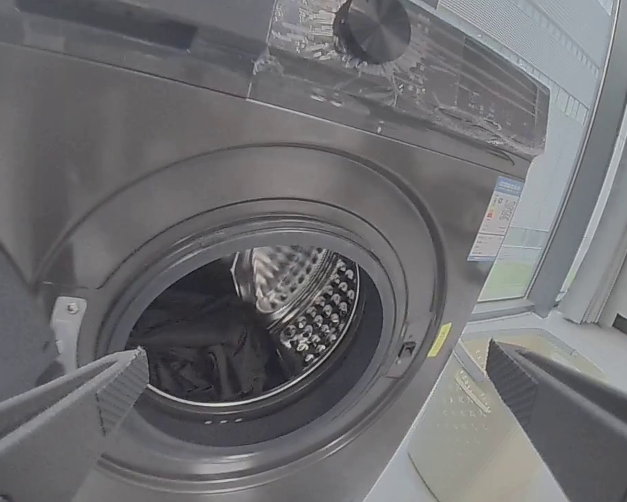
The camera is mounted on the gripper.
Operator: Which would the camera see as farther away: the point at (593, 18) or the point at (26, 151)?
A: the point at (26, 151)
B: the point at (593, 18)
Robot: B: the point at (593, 18)
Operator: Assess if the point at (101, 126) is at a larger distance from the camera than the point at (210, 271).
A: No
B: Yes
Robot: A: No
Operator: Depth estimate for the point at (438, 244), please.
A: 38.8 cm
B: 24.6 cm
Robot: A: 38.8 cm
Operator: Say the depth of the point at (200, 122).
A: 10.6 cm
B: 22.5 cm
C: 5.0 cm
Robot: B: 22.5 cm
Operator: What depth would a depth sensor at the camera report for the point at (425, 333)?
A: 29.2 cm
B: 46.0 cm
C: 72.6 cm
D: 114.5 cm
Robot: B: 46.0 cm
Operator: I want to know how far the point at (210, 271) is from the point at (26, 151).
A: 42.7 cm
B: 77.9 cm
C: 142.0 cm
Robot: A: 42.7 cm
